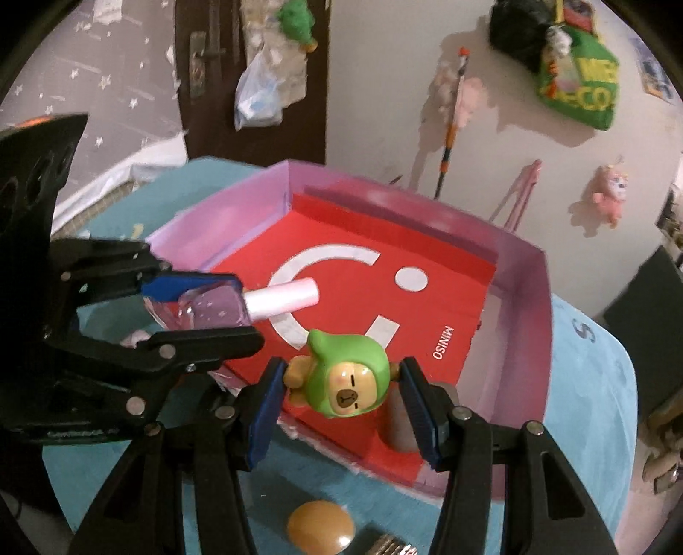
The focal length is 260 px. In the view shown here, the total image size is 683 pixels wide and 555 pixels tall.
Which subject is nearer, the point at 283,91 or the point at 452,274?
the point at 452,274

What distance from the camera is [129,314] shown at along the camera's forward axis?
21.1cm

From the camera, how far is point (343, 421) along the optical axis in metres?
0.160

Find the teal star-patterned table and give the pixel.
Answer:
[598, 406]

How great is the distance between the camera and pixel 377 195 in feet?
0.858

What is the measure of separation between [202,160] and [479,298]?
0.647m

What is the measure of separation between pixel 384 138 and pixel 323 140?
360mm

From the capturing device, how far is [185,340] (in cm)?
9.5

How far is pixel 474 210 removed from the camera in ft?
3.500

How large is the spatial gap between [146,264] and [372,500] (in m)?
0.192

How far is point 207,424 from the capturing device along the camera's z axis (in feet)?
0.219

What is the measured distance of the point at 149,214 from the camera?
0.347 metres

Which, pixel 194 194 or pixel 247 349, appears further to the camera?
pixel 194 194

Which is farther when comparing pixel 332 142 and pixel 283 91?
pixel 332 142

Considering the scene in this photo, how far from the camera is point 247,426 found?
2.76 inches

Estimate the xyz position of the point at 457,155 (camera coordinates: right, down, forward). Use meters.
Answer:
(0.504, -0.615, 0.944)

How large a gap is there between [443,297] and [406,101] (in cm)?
111.9

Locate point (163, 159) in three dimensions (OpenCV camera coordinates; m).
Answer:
(-0.533, -0.411, 0.567)

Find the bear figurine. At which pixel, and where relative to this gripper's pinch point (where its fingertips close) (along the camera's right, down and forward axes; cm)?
(342,378), offset (-0.1, -0.4, -2.8)
